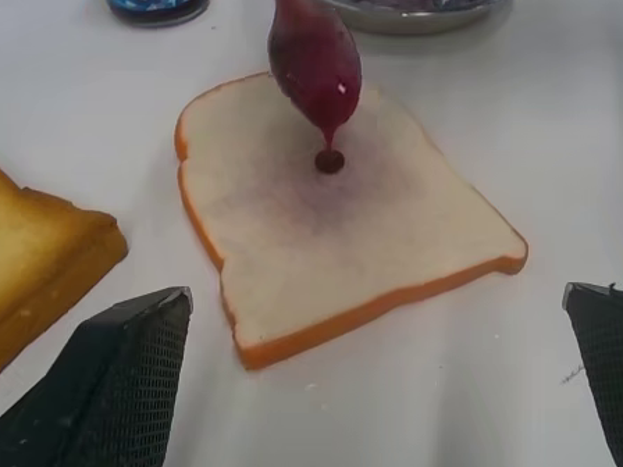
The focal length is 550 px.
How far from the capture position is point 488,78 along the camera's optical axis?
0.273 meters

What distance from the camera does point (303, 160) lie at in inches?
8.88

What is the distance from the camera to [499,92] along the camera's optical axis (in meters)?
0.266

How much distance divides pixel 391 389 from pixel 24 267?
12.5 cm

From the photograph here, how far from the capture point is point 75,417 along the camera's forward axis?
0.062 meters

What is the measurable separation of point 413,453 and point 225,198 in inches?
4.53

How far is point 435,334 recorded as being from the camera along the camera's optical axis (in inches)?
7.18

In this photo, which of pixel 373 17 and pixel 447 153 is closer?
pixel 447 153

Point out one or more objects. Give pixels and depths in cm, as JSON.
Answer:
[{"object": "bread slice", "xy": [335, 217], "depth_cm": 20.7}, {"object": "spoon", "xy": [303, 43], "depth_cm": 16.3}]

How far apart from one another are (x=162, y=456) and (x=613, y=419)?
71 millimetres

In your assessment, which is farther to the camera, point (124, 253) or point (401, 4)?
point (401, 4)

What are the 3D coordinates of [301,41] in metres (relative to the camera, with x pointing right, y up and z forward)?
(-0.003, 0.056, 0.163)

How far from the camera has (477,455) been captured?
0.155m

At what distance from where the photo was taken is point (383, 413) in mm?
164

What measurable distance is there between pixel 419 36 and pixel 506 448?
22.1cm

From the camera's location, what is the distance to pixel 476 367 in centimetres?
17.3

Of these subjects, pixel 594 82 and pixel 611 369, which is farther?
pixel 594 82

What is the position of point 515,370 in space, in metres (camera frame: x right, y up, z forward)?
(0.065, -0.044, 0.172)
